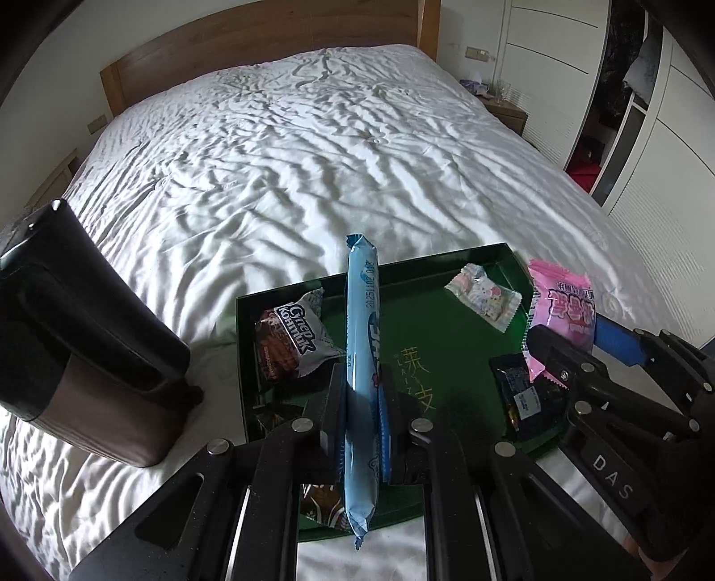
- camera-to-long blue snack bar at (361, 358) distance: 10.5 cm
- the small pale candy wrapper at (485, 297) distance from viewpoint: 26.1 cm
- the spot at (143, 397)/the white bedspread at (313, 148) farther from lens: the white bedspread at (313, 148)
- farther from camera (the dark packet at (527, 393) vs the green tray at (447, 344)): the green tray
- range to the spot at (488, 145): 45.8 cm
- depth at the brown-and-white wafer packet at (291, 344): 21.3 cm
